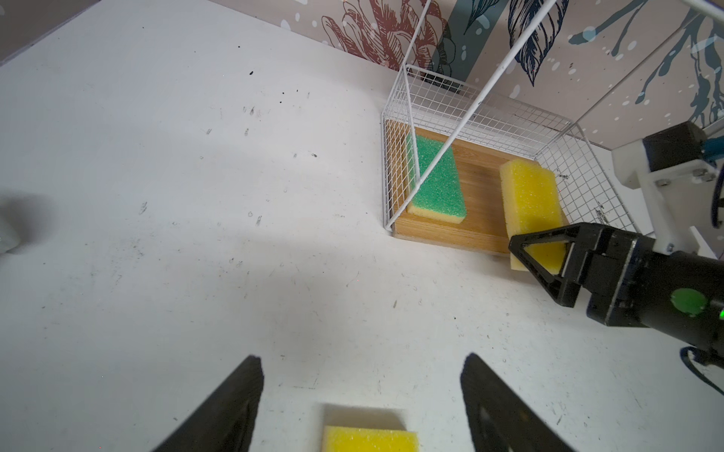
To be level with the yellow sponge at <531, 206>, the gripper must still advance 19.2 centimetres.
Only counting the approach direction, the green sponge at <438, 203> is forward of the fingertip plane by 20.9 centimetres.
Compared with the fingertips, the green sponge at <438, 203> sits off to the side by 9.3 centimetres right.
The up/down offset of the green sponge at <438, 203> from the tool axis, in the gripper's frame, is 2.7 centimetres down.
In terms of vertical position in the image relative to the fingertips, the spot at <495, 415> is further down.
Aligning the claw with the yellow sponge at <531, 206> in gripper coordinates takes 19.1 centimetres right and 2.4 centimetres down.
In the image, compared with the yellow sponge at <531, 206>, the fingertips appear lower.
